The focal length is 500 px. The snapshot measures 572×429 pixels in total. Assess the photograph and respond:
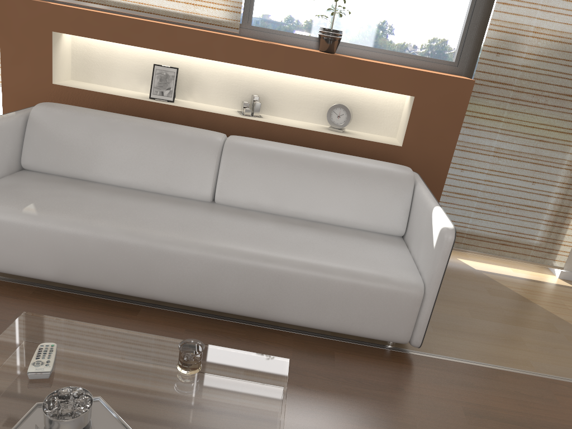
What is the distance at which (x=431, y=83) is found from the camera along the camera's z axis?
9.80 feet

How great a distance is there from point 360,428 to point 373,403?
6.3 inches

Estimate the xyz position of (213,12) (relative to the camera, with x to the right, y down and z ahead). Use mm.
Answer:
(-437, -1225, 2996)

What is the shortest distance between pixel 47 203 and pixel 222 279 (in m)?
0.89

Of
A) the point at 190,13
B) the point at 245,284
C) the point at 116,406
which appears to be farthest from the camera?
the point at 190,13

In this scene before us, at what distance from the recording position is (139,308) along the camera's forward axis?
229 centimetres

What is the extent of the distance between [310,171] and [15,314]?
5.03 feet

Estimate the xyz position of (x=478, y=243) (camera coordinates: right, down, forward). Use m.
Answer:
(1.33, 0.20, 3.42)

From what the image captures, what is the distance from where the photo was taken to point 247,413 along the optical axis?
54.9 inches

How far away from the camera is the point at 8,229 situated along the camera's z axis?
216 centimetres

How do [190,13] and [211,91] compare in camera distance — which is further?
[211,91]

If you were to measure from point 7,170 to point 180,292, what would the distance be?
1.18m

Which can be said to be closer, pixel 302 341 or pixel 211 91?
pixel 302 341

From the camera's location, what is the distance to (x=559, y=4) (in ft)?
9.41

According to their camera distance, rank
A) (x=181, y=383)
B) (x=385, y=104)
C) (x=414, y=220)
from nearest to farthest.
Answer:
1. (x=181, y=383)
2. (x=414, y=220)
3. (x=385, y=104)

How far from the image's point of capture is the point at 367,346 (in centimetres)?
232

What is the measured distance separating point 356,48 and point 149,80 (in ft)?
4.55

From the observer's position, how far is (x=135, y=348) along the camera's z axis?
1.57m

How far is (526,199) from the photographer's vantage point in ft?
10.8

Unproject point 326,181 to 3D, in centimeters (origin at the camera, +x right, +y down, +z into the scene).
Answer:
(22, -17, 264)

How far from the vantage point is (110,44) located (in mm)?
3263

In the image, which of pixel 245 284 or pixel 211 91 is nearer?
pixel 245 284

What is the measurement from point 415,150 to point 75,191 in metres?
2.01
